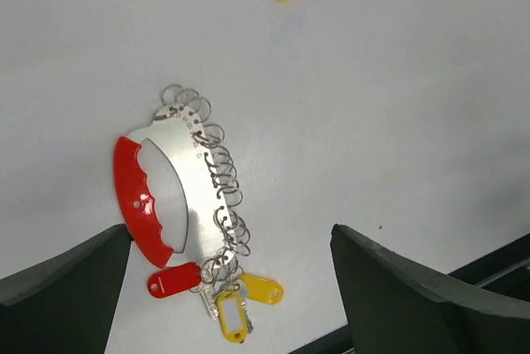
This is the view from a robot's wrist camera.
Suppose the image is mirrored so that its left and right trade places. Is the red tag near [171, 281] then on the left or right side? Right.
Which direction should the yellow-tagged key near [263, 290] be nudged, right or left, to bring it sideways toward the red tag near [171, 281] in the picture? Left.
